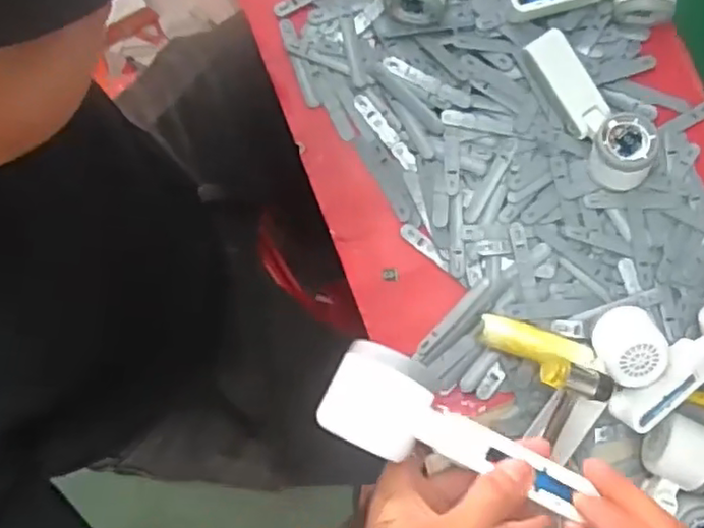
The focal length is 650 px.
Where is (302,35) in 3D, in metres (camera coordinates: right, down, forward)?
(-0.047, -0.227, 0.648)

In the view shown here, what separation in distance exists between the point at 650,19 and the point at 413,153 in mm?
270

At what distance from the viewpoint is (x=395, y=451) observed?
0.382 meters

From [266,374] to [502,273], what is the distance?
0.958 ft

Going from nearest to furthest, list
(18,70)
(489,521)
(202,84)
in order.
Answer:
(18,70)
(489,521)
(202,84)

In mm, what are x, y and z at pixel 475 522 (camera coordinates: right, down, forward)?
(65, 133, 339)

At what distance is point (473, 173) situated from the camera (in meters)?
0.625

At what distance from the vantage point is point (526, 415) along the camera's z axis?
23.27 inches

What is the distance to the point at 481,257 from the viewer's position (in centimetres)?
62.0

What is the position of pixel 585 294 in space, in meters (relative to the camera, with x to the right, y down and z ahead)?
(0.223, 0.030, 0.598)

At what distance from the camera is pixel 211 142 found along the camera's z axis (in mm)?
775

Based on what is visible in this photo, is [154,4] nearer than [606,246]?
No

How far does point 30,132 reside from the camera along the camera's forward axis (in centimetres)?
29.3

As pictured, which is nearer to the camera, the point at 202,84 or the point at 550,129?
the point at 550,129

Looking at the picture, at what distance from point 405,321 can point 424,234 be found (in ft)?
0.361

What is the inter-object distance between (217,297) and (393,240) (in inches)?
7.21

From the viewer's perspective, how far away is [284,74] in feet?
2.145

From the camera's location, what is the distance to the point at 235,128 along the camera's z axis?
781 mm

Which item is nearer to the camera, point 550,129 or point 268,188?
point 550,129

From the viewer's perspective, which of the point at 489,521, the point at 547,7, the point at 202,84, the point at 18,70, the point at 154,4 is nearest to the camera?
the point at 18,70

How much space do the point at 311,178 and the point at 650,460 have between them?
406 mm

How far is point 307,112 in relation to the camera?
0.649m

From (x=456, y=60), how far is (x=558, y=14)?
109 millimetres
